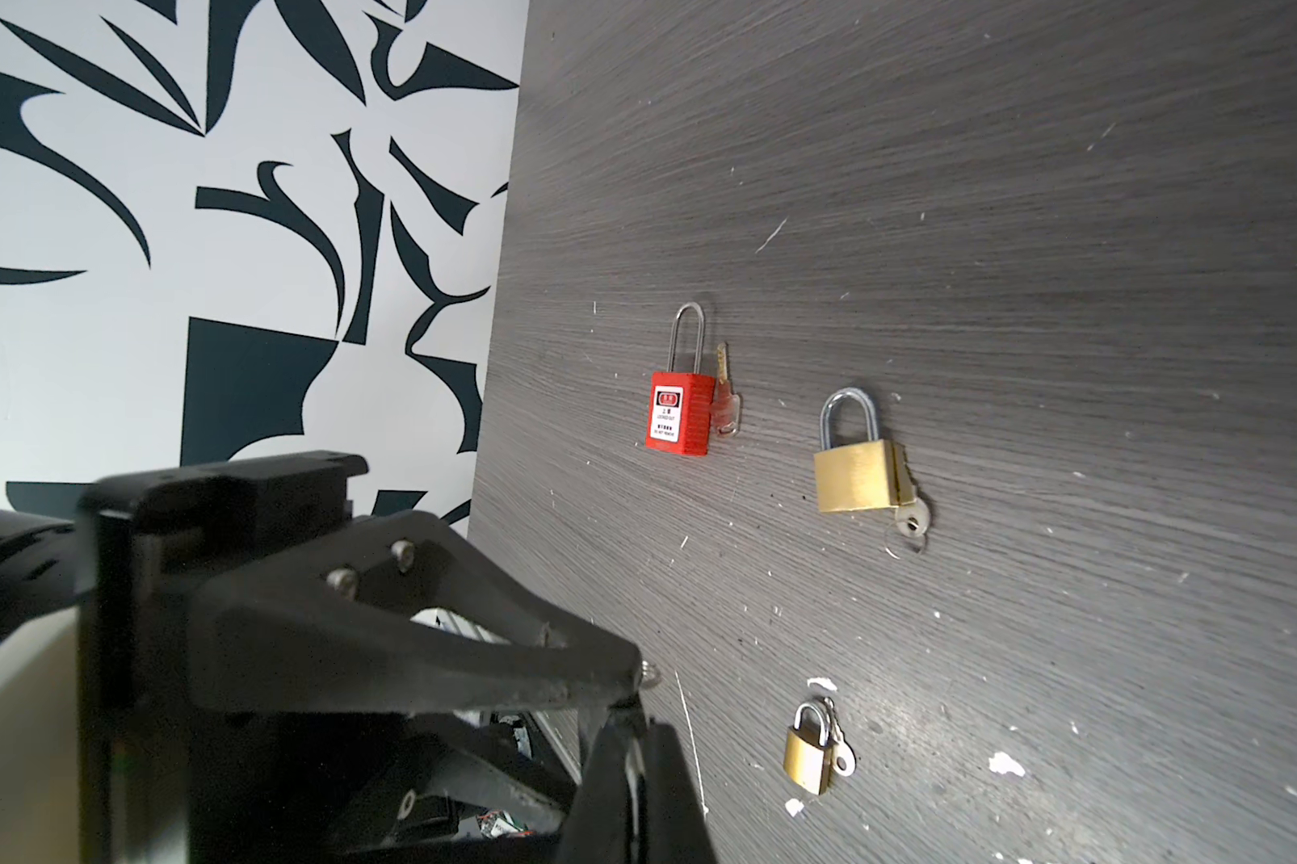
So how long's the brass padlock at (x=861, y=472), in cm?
5.0
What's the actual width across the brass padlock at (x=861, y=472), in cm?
3.3
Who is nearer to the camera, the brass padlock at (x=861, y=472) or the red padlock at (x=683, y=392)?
brass padlock
